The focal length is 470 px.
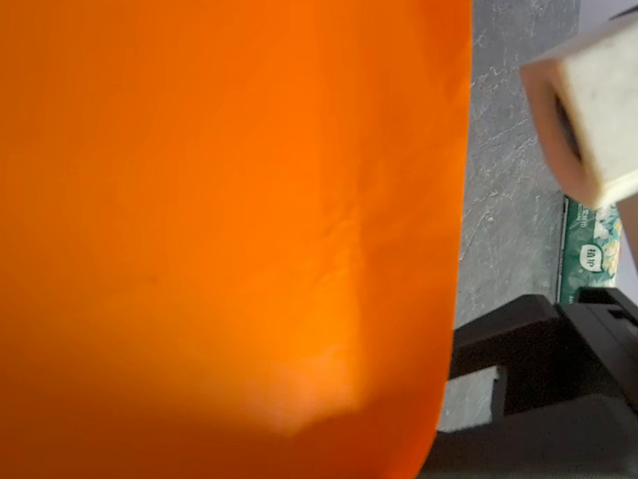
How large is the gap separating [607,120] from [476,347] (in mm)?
73

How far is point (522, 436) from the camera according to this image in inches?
3.80

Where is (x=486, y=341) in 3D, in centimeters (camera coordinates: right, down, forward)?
(5.0, 2.8, 13.4)

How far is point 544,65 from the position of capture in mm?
87

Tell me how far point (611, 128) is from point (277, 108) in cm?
6.1

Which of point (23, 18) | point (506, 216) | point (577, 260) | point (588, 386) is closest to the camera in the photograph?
point (23, 18)

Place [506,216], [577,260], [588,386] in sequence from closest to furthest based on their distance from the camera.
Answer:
[588,386] < [506,216] < [577,260]

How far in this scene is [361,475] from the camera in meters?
0.09

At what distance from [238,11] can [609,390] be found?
0.356 ft

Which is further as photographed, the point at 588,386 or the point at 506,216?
the point at 506,216

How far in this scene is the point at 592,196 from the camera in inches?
3.48

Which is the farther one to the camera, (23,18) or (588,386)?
(588,386)

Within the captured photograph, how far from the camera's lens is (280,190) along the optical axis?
0.228 ft

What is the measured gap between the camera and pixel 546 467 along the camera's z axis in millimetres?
88

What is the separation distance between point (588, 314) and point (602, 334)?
0.042ft

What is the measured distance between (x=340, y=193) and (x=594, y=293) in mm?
118

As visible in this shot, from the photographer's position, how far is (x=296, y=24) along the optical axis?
67mm

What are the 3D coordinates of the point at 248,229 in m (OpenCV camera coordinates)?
(-0.010, -0.001, 0.068)

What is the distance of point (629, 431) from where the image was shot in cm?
8.7

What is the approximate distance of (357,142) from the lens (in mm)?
74

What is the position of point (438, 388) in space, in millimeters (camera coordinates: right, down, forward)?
(26, 30, 97)

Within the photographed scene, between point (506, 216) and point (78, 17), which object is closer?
point (78, 17)
